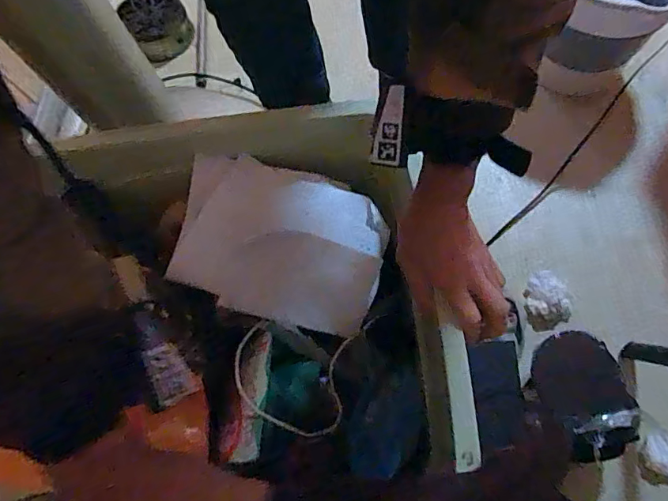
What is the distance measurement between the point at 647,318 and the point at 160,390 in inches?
27.41

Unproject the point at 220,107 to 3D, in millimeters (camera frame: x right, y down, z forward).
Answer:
(-237, -303, 995)

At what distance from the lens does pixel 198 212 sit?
52.1cm

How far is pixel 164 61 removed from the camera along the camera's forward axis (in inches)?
39.84

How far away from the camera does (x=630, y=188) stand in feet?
2.565

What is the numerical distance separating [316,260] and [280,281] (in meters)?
0.045

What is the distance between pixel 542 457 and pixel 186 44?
1022 mm

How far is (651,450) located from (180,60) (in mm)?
1114

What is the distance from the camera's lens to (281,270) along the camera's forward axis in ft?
1.657

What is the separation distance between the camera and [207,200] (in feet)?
1.708

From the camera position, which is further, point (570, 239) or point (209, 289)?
point (570, 239)

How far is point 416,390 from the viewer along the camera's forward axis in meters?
0.527

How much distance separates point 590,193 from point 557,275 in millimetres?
188

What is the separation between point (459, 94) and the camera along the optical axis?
29.8 cm

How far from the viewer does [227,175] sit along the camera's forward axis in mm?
525

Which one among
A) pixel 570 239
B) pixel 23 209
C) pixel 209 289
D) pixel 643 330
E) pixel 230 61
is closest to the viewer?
pixel 23 209

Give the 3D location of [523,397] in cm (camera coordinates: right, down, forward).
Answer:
(24.9, 19.3, 58.6)

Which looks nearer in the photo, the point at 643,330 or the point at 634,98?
the point at 643,330

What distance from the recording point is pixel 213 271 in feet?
1.643

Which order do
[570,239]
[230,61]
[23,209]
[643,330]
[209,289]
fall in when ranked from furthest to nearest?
1. [230,61]
2. [570,239]
3. [643,330]
4. [209,289]
5. [23,209]

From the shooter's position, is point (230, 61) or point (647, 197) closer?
point (647, 197)

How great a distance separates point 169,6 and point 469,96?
935 millimetres

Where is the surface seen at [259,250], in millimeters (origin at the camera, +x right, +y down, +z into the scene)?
(-79, 0, 506)
